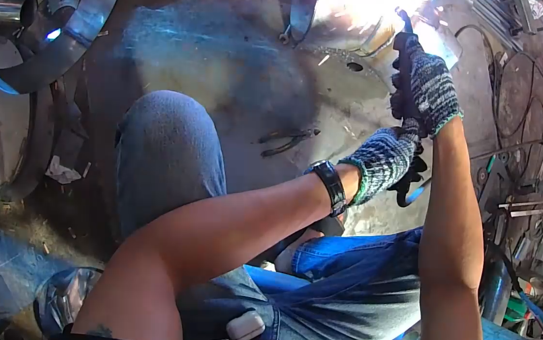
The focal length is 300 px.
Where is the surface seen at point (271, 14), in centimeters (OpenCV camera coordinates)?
(-0.9, -42.7, 74.2)

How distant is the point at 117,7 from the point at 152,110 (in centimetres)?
58.3

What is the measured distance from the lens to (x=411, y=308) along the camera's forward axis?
427 mm

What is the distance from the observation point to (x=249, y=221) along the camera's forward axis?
298 mm

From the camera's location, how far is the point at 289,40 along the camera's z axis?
0.757 m

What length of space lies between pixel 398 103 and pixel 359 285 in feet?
1.030

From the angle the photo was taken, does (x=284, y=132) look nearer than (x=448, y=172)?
No

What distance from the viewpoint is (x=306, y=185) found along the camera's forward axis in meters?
0.324

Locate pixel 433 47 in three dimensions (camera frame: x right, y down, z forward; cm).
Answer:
(32.5, -23.9, 49.5)

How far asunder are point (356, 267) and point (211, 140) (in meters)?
0.361

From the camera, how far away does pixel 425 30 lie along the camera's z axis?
0.486 meters

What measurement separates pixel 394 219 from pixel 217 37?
0.795 metres

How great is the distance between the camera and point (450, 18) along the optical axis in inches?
35.65

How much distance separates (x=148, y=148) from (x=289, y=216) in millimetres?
164

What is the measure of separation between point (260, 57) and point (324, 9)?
314 millimetres

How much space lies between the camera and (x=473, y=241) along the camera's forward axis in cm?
32.6

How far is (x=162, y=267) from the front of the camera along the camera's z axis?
0.827ft

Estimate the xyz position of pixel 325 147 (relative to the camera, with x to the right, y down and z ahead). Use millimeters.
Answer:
(152, -63, 827)

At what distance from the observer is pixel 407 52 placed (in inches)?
15.12
